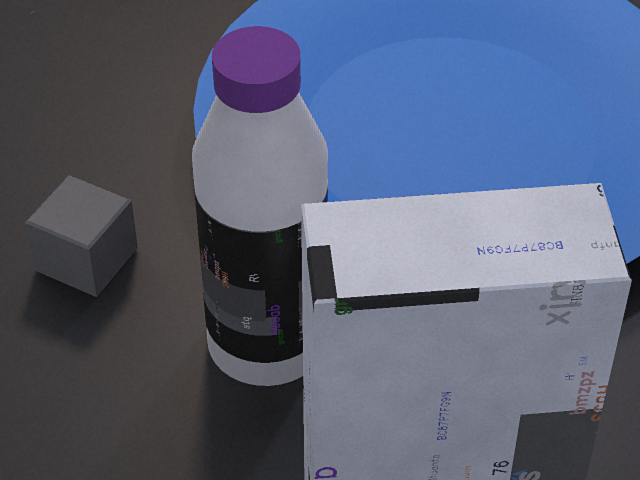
distance from camera to the cube at 82,235?
roughly 0.626 m
What's the distance to the bottle at 256,204 from the camera position?
roughly 0.537 m
Tell me how far into the scene point 259,183 sits, measured from the camera.
roughly 0.533 m
Any idea how far the cube at 82,235 is from the bottle at 256,204?
roughly 0.117 m
Less than 0.49 m from the camera: is that where point 36,141 is?
no
Camera-to-point 249,265 range?
roughly 0.561 m
